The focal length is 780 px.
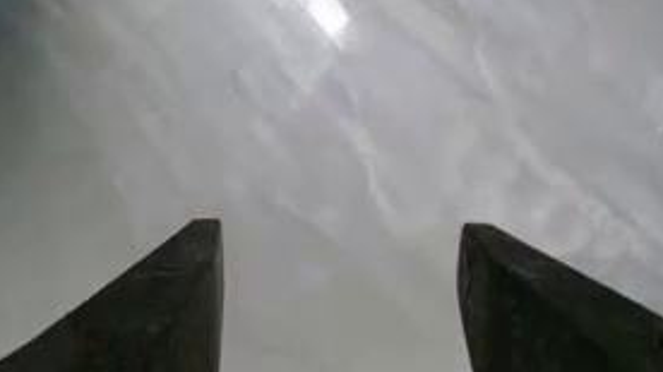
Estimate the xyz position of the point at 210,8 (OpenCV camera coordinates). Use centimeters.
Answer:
(-4.1, -5.9, 25.3)

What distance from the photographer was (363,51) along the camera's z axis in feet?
0.844

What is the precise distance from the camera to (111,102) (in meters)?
0.249

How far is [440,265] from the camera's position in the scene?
25.7 cm

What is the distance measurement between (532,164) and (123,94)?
0.136 meters

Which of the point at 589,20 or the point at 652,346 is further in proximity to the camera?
the point at 589,20

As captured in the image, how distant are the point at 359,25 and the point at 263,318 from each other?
10.0cm

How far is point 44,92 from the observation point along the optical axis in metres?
0.247

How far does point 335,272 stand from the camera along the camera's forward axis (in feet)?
0.832

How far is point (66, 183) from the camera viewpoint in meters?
0.246

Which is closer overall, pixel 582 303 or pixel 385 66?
pixel 582 303

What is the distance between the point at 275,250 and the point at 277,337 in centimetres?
2.7

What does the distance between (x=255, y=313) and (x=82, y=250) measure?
0.193 feet

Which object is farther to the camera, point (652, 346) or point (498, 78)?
point (498, 78)

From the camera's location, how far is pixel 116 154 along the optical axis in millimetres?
248

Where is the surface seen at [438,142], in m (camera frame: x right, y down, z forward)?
(0.034, -0.015, 0.258)

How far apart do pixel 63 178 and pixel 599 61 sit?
0.594 ft

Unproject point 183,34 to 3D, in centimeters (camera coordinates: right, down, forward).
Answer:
(-4.9, -5.0, 25.2)

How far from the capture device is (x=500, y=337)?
0.093m

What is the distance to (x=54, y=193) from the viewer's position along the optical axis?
246mm
